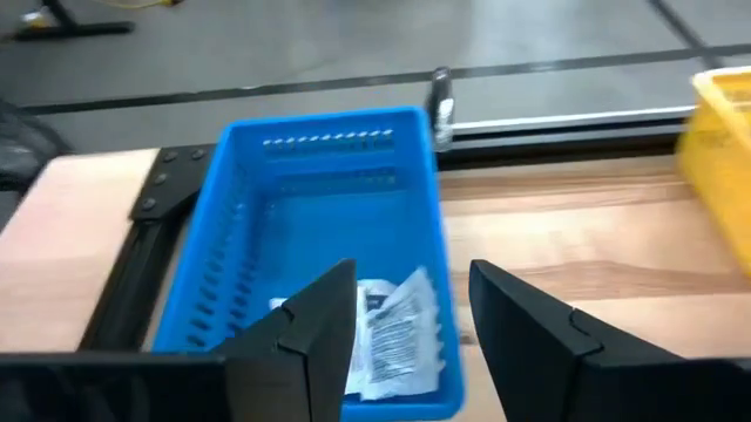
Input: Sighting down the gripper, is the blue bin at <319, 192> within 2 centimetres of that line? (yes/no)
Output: no
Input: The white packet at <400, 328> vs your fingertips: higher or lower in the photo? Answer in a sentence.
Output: The white packet at <400, 328> is lower in the photo.
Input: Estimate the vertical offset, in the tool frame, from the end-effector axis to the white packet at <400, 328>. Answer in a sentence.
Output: For the arm to point straight at the white packet at <400, 328>, its up/down shift in gripper coordinates is 53 millimetres down.
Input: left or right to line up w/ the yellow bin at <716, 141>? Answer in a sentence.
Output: In the photo, the yellow bin at <716, 141> is found to the right of the gripper.
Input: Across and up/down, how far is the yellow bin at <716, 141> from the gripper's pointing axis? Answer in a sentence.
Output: In the gripper's own frame, pointing the fingers straight at the yellow bin at <716, 141> calls for a shift of 165 millimetres right and 25 millimetres up.
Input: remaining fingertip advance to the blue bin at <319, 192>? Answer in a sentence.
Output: Along where the gripper points, the separation between its tips and the blue bin at <319, 192> is 133 millimetres.
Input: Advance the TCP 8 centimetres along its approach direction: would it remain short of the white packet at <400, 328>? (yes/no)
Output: no
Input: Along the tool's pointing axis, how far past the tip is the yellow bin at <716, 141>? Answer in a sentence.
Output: The gripper's remaining advance to be level with the yellow bin at <716, 141> is 101 millimetres.
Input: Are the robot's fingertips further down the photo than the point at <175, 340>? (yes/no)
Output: No.
